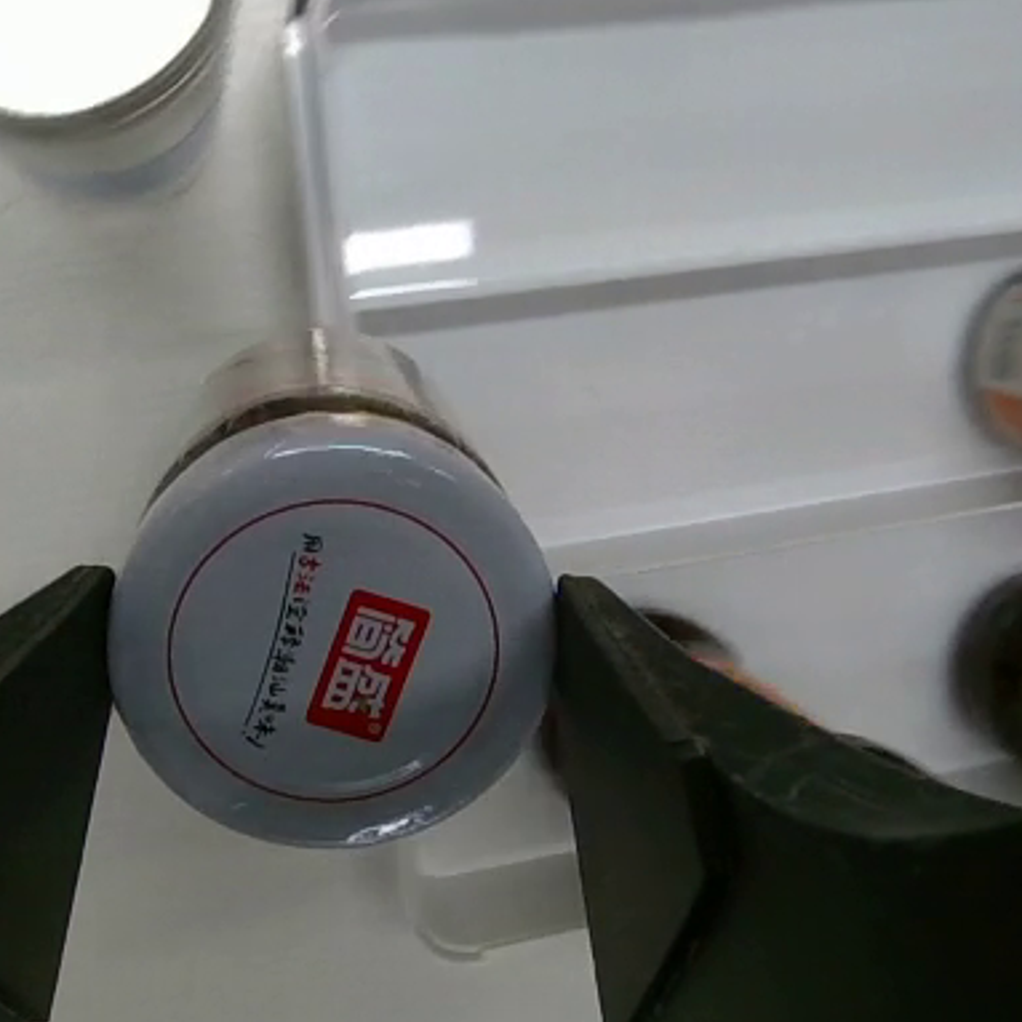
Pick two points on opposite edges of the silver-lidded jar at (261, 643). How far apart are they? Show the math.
Real size ≈ 5.7 cm
Edges: (132, 734), (493, 481)
Size in the image = √((493 − 132)² + (734 − 481)²) = 441 px
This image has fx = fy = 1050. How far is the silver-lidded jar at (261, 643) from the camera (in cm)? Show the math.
Depth = focal length × real size ÷ size in the image = 1050 × 5.7 ÷ 441 = 13.6 cm
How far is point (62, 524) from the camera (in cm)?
29.7
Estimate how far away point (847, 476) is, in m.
0.327
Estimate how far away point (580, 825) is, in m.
0.128
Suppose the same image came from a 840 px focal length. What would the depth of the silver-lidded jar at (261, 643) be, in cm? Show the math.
Depth = focal length × real size ÷ size in the image = 840 × 5.7 ÷ 441 = 10.9 cm
